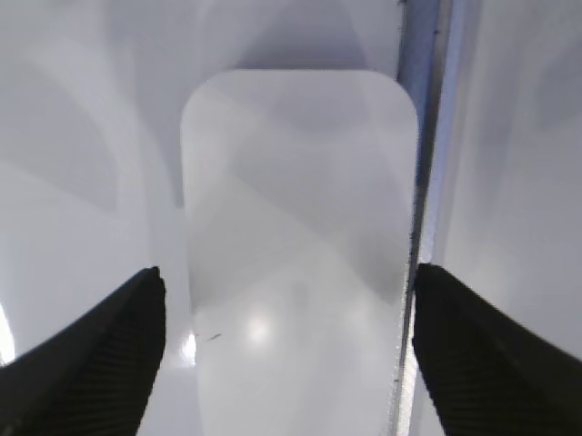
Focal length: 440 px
Operator: How much farther away does the spot at pixel (57,102) sit than the eraser seen at (300,163)?
Robot: 2.5cm
Operator: distance from camera to the spot at pixel (458,387)?
Robot: 9.5cm
Operator: Depth reading at the spot at pixel (346,60)?
Robot: 13.7cm
